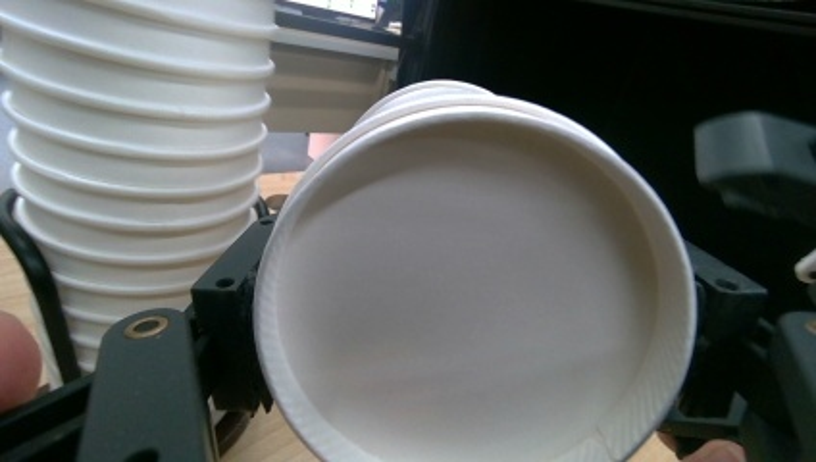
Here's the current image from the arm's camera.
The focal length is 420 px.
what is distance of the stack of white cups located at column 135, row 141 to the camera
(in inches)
5.2 inches.
